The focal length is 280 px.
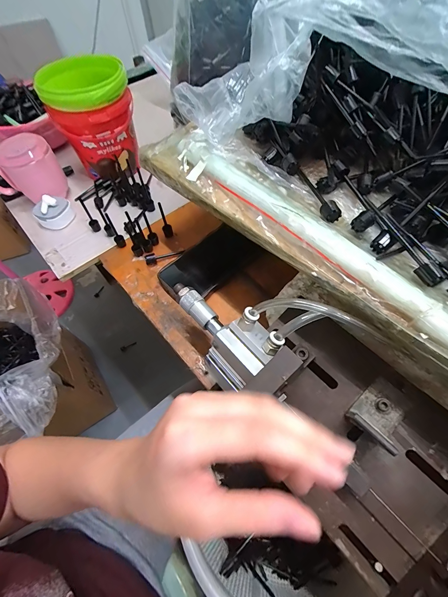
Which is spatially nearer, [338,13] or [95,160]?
[338,13]

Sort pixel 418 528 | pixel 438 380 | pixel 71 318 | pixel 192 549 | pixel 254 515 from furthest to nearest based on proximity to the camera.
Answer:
pixel 71 318, pixel 192 549, pixel 438 380, pixel 418 528, pixel 254 515

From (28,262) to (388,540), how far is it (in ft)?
5.611

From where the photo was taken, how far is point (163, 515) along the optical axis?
0.473 feet

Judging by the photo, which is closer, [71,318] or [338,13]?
[338,13]

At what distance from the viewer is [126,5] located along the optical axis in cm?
120.6

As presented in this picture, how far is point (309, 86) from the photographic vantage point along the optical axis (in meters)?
0.297

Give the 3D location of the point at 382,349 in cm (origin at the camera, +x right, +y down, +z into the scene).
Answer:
(16.0, 5.1, 27.7)

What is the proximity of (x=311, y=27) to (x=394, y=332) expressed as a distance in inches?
9.69

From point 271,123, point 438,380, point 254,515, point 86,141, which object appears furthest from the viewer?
point 86,141

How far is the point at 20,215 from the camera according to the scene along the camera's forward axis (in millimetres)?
482

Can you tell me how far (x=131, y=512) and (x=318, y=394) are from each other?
18.2cm

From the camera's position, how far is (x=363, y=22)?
0.715 feet

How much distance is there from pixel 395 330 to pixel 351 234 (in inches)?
3.67

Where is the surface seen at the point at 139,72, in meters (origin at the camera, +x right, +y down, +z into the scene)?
(-0.250, -0.665, 0.808)

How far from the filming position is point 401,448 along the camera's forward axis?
237 millimetres

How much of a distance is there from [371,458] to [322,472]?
14.7cm

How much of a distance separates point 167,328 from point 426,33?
346mm

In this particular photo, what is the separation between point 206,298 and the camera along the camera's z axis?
37.4 cm

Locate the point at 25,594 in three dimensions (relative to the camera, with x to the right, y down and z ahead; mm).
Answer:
(-141, 210, 195)

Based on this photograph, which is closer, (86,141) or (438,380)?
(438,380)

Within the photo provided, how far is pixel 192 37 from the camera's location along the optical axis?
1.130 ft

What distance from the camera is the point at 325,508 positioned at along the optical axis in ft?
0.778
